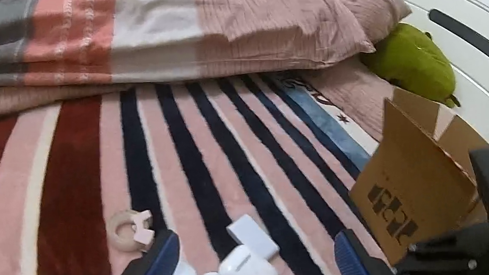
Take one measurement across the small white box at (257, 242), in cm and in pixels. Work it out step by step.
Real span ≈ 5.4 cm
Opposite edges: (235, 220), (272, 258)
Span in pixels = √((272 - 235)² + (258 - 220)²) = 53 px
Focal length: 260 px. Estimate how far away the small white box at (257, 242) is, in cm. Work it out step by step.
Depth = focal length · real span / span in pixels = 260 · 5.4 / 53 = 26.5 cm
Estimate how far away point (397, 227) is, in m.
0.281
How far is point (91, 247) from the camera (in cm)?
19.3
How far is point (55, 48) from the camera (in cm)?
28.0
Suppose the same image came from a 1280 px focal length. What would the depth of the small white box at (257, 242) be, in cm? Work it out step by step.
Depth = focal length · real span / span in pixels = 1280 · 5.4 / 53 = 130.4 cm
